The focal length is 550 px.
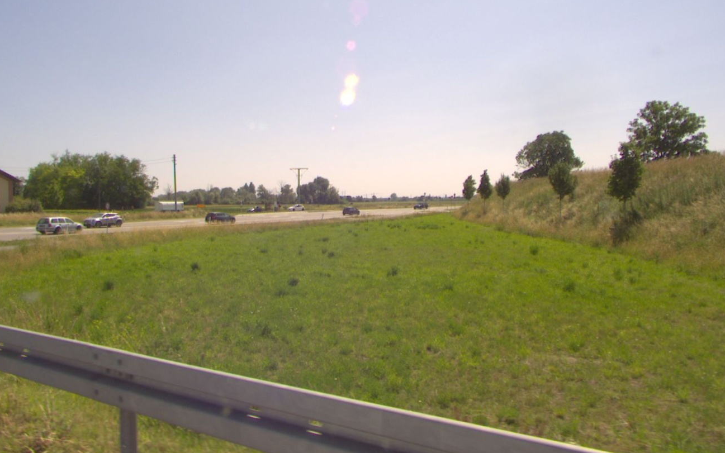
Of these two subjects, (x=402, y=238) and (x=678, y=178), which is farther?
(x=402, y=238)

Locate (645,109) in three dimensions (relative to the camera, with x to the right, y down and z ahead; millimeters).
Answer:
(32536, -13030, 66894)

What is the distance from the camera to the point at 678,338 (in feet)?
48.5

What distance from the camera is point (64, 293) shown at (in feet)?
67.3

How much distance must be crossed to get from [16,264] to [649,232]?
35.2 meters

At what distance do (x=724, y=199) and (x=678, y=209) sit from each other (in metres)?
2.80

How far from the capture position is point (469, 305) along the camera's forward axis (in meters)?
18.7

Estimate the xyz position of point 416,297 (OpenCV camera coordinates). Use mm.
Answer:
(1839, 2425, 19676)

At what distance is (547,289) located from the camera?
21398 mm

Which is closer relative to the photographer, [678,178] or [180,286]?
[180,286]

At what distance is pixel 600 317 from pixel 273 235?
3735 centimetres

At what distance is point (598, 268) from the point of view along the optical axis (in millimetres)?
28610

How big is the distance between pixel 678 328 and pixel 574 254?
1963 centimetres

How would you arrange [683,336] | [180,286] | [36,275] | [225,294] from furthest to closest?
1. [36,275]
2. [180,286]
3. [225,294]
4. [683,336]

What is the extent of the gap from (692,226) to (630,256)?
3.54m

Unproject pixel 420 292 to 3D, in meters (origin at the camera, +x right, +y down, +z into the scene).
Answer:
(2.09, 2.38, 20.79)

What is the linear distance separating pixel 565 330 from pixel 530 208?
49.4m

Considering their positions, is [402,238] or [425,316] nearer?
[425,316]

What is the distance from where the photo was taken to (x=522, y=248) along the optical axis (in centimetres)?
3955

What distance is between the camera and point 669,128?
66.2m

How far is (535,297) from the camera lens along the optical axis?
19900 millimetres

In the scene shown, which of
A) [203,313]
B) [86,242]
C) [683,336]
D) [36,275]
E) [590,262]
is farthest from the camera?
[86,242]

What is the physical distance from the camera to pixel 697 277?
25000mm
